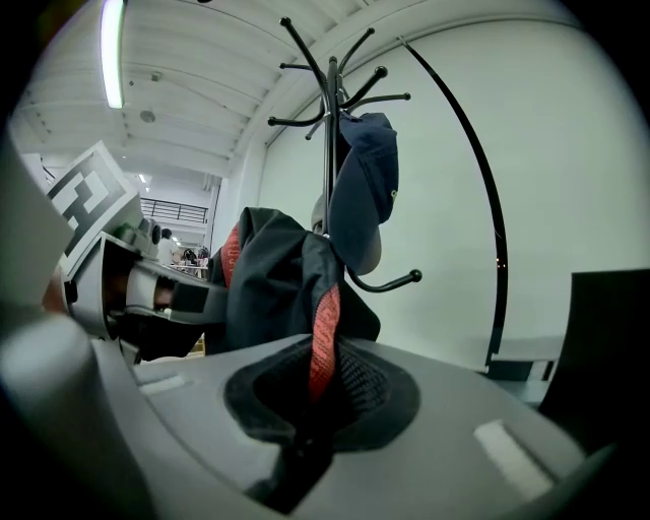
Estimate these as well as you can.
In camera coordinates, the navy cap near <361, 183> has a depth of 15.4 cm.
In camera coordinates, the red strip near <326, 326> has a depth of 9.4 cm.
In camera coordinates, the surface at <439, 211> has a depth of 42.1 cm.
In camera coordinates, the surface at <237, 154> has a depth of 190.2 cm.
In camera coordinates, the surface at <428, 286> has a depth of 43.5 cm.
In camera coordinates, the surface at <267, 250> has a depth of 12.1 cm.
